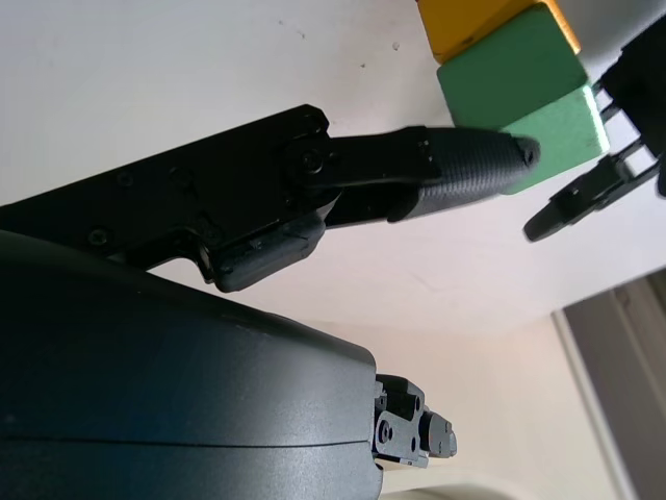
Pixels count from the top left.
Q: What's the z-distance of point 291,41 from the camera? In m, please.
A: Its depth is about 0.267 meters.
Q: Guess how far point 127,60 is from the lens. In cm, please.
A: Somewhere near 26.8 centimeters.
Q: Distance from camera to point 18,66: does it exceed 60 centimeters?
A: no
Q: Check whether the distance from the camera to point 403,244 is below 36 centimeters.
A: no
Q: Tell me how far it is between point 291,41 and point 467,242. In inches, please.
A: It comes to 14.6 inches.
